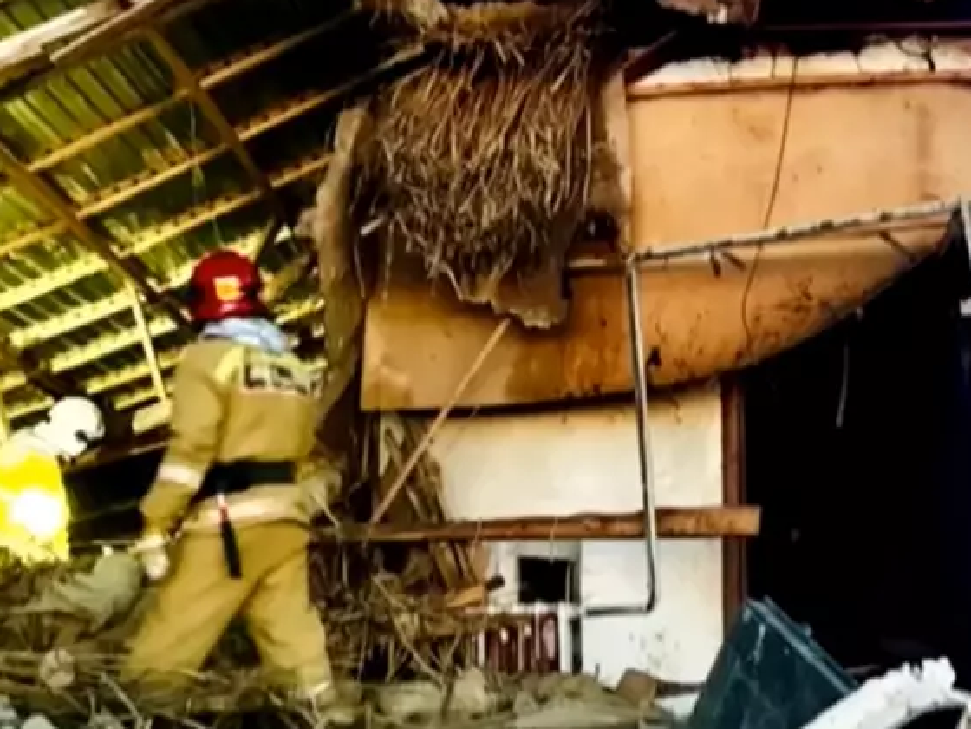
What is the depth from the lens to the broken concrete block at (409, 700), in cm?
568.4
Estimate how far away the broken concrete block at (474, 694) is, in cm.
567.6
